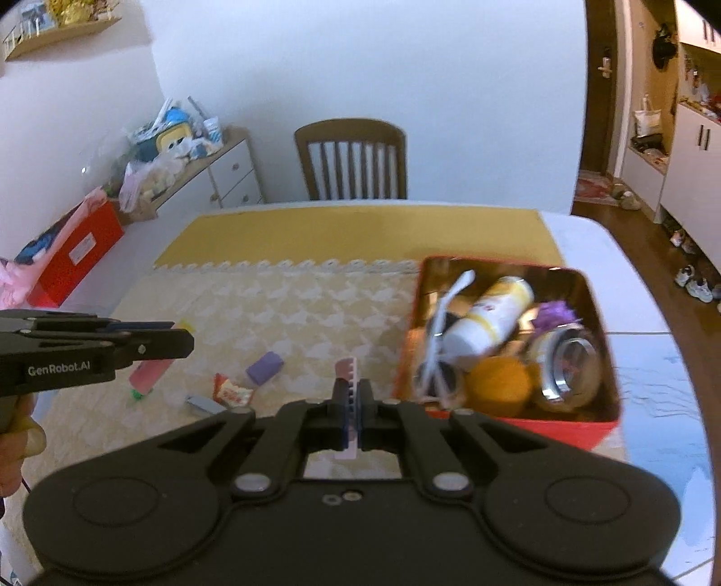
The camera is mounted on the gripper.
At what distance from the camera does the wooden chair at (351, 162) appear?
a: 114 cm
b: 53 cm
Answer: a
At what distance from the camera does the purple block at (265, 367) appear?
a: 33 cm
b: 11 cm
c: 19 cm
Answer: a
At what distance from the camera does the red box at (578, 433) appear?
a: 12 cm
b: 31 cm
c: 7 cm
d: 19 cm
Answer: d
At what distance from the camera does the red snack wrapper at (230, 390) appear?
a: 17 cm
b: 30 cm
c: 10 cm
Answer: b
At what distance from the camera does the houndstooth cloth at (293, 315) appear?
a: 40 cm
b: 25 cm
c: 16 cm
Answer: a
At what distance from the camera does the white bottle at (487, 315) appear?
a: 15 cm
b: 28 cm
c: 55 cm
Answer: b
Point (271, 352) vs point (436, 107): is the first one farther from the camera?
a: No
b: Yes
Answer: a
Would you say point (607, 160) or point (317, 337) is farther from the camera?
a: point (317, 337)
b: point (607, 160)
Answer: b
